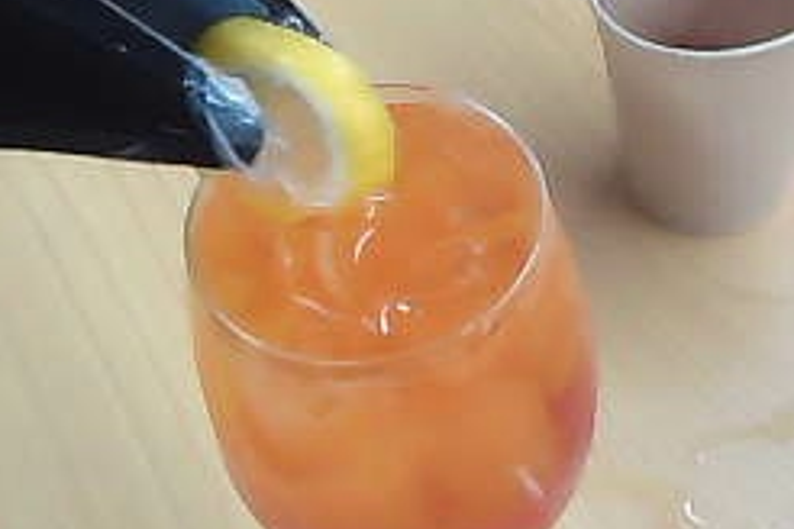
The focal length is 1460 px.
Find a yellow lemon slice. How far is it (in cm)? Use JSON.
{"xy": [311, 108], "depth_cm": 26.4}
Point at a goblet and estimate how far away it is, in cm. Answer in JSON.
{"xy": [395, 369], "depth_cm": 23.8}
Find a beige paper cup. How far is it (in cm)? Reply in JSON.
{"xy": [718, 62], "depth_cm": 41.6}
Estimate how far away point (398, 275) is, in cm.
25.1
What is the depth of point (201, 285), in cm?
25.4
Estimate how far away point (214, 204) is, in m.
0.27
